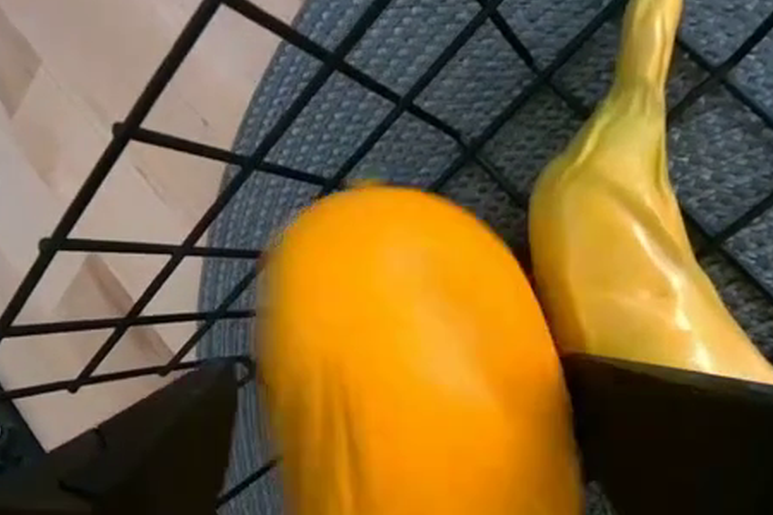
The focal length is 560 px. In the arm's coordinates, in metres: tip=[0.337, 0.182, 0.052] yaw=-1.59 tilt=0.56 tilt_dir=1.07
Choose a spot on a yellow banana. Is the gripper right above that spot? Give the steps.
Yellow banana: at (639, 248)
Where the gripper would land: (402, 375)
Error right in the picture: about 0.040 m
Error up in the picture: about 0.026 m
Picture right, in the arm's axes = (cos(yaw), sin(yaw)) = (cos(-1.59), sin(-1.59)) = (-0.019, -1.000)
Picture up, in the arm's axes = (-sin(yaw), cos(yaw)) = (1.000, -0.019)
Move = error right * picture right + error up * picture up = 0.040 * (-0.019, -1.000) + 0.026 * (1.000, -0.019) = (0.025, -0.040) m
New position = tip + move = (0.337, 0.182) + (0.025, -0.040) = (0.362, 0.142) m
Length of the move = sqrt(0.025^2 + (-0.040)^2) = 0.047 m
Lined up (within 0.02 m)? 0.047 >= 0.02, so no
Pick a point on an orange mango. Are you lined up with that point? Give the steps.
Orange mango: at (390, 299)
Where the gripper would land: (402, 375)
Error right in the picture: about 0.005 m, after correcting for the viewing angle (in raw pixels, the point is left of the landing spot)
Error up in the picture: about 0.018 m
Picture right, in the arm's axes = (cos(yaw), sin(yaw)) = (cos(-1.59), sin(-1.59)) = (-0.019, -1.000)
Picture up, in the arm's axes = (-sin(yaw), cos(yaw)) = (1.000, -0.019)
Move = error right * picture right + error up * picture up = 0.005 * (-0.019, -1.000) + 0.018 * (1.000, -0.019) = (0.018, -0.005) m
New position = tip + move = (0.337, 0.182) + (0.018, -0.005) = (0.355, 0.177) m
Length of the move = sqrt(0.018^2 + (-0.005)^2) = 0.019 m
Lined up (within 0.02 m)? 0.019 < 0.02, so yes
